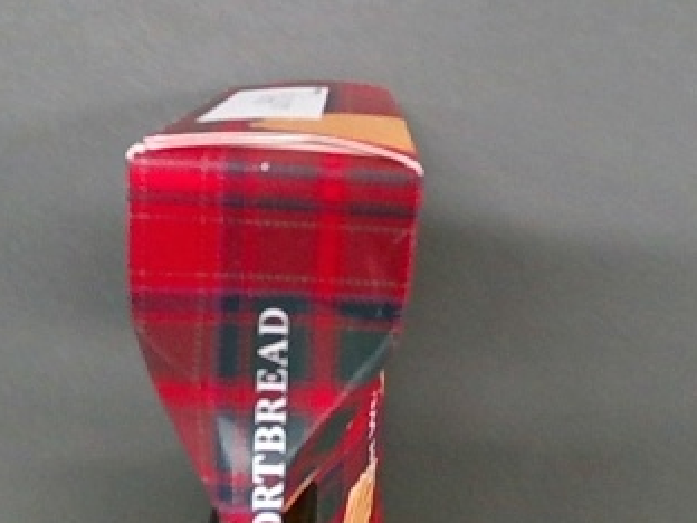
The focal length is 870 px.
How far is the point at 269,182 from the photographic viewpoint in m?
0.121

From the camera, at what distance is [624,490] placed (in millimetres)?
255

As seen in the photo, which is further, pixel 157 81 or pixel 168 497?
pixel 168 497

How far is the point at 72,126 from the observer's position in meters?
0.217

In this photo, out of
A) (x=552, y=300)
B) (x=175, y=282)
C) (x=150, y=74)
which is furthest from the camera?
(x=552, y=300)

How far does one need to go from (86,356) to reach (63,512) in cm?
4.6

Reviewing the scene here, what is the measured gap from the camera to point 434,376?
0.241 metres

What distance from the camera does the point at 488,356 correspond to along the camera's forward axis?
24.1 cm

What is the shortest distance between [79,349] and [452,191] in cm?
10.8

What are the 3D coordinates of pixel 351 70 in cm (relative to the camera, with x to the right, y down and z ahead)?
(0.1, -4.9, 22.0)

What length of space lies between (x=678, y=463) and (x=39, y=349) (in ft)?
0.600

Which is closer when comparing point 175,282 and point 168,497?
point 175,282

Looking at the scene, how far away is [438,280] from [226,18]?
88 millimetres

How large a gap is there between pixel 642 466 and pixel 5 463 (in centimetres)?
17.9

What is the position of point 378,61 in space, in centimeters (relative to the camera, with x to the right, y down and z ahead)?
(0.8, -5.1, 22.0)

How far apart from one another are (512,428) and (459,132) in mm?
85

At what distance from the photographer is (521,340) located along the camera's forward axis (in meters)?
0.241

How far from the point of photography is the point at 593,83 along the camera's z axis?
22.7cm

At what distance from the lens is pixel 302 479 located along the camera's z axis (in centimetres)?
12.8

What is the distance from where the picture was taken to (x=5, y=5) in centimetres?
20.8

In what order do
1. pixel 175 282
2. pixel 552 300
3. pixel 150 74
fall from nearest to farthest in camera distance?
pixel 175 282, pixel 150 74, pixel 552 300

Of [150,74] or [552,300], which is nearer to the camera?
[150,74]

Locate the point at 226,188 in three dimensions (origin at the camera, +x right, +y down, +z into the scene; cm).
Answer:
(-1.7, -1.0, 12.1)
